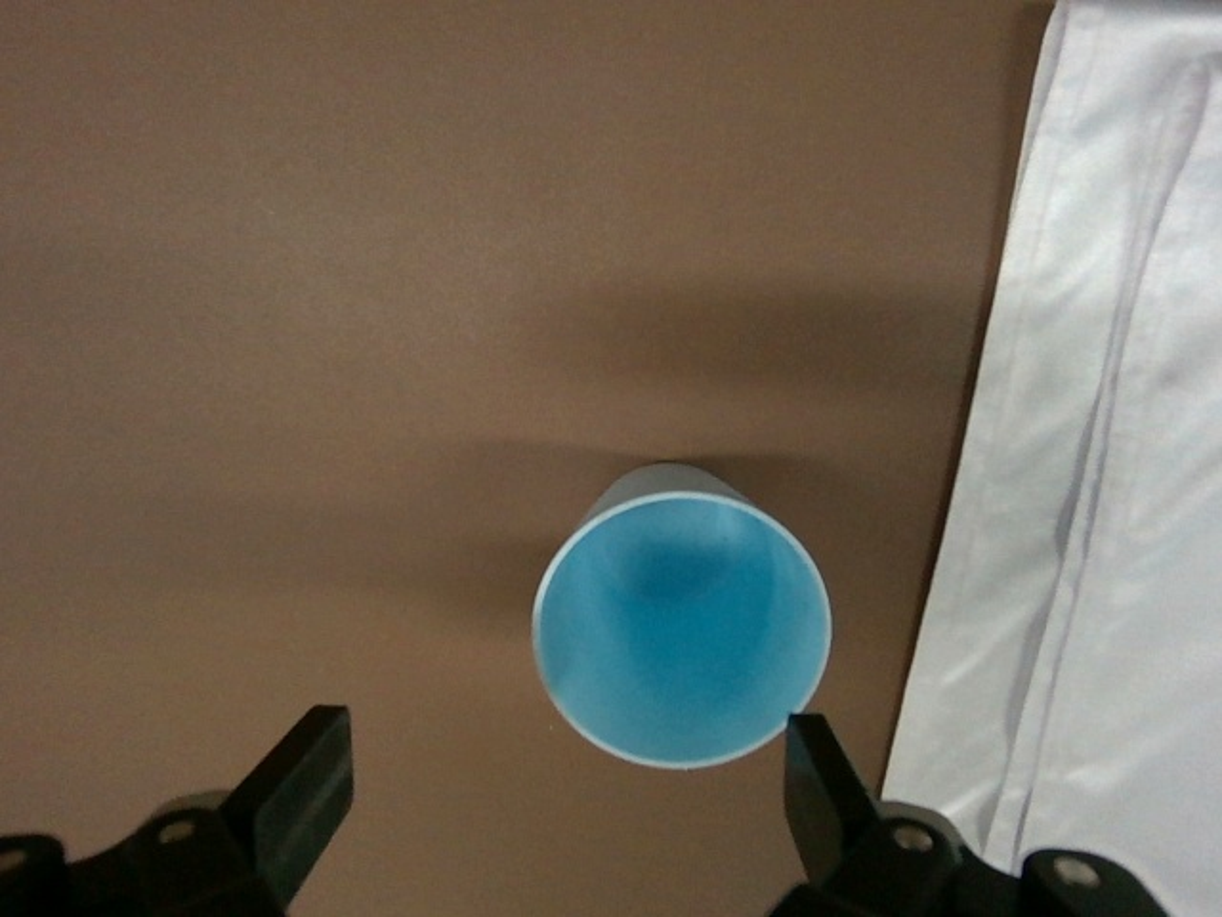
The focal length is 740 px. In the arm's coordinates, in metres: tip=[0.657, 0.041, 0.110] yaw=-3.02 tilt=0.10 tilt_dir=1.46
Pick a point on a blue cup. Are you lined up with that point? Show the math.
Blue cup: at (684, 619)
Where the gripper would land: (588, 627)
Error right in the image ≈ 0.033 m
Error up in the image ≈ -0.013 m
Image right, in the arm's axes = (cos(yaw), sin(yaw)) = (cos(-3.02), sin(-3.02)) = (-0.993, -0.121)
Image up, in the arm's axes = (-sin(yaw), cos(yaw)) = (0.121, -0.993)
Move = error right × image right + error up × image up = 0.033 × (-0.993, -0.121) + (-0.013) × (0.121, -0.993) = (-0.034, 0.009) m
Goal = tip + move = (0.657, 0.041) + (-0.034, 0.009) = (0.623, 0.050) m
Length of the move = √((-0.034)² + 0.009²) = 0.035 m
Lined up (within 0.02 m)? 0.035 ≥ 0.02, so no
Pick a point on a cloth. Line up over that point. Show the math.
Cloth: at (1062, 715)
Where the gripper would land: (588, 627)
Error right in the image ≈ 0.178 m
Error up in the image ≈ -0.056 m
Image right, in the arm's axes = (cos(yaw), sin(yaw)) = (cos(-3.02), sin(-3.02)) = (-0.993, -0.121)
Image up, in the arm's axes = (-sin(yaw), cos(yaw)) = (0.121, -0.993)
Move = error right × image right + error up × image up = 0.178 × (-0.993, -0.121) + (-0.056) × (0.121, -0.993) = (-0.184, 0.034) m
Goal = tip + move = (0.657, 0.041) + (-0.184, 0.034) = (0.473, 0.075) m
Length of the move = √((-0.184)² + 0.034²) = 0.187 m
Already lined up (within 0.02 m)? 0.187 ≥ 0.02, so no
